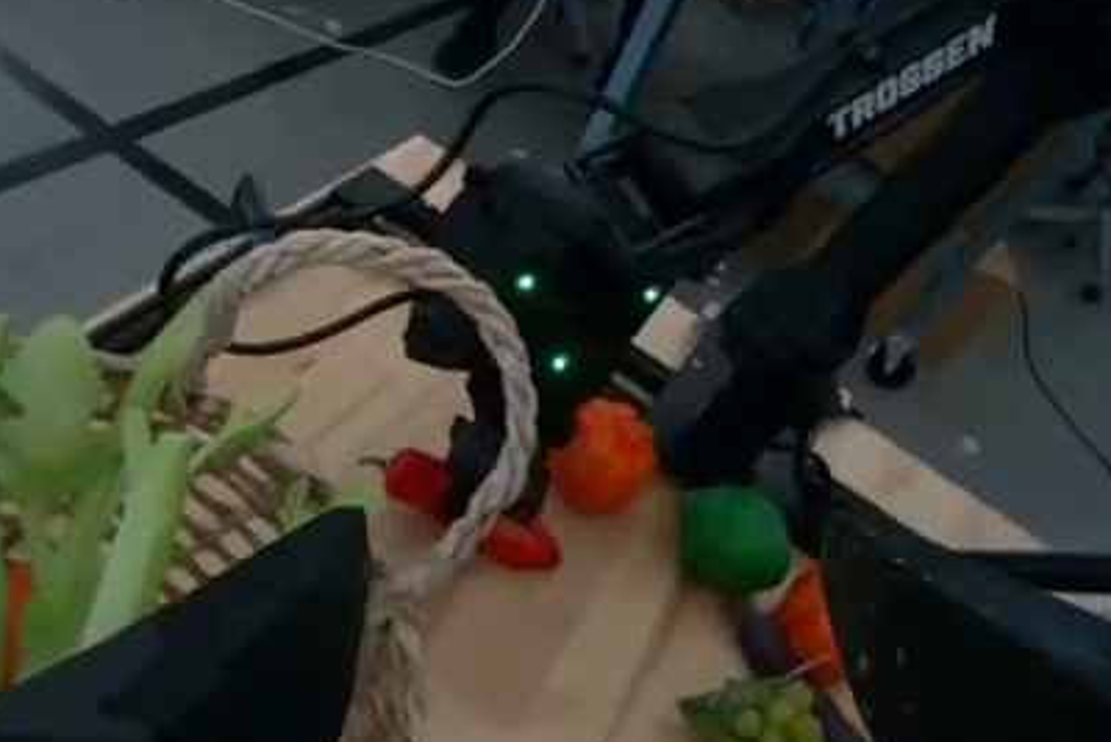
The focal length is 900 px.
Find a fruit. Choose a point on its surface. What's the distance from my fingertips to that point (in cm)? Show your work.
Where the fingertips would meet: pixel (608, 557), depth: about 11.0 cm
Fruit: pixel (731, 526), depth: about 61.3 cm
Ahead = object depth - fingertip depth = 61.3 - 11.0 = 50.3 cm
Right of the fingertips: about 13.1 cm
Down from the fingertips: about 6.7 cm
Distance = sqrt(ahead^2 + right^2 + down^2) = sqrt(50.3^2 + 13.1^2 + 6.7^2) = 52.4 cm
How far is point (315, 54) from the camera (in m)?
2.54
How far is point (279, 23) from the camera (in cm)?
258.7
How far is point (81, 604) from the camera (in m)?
0.27
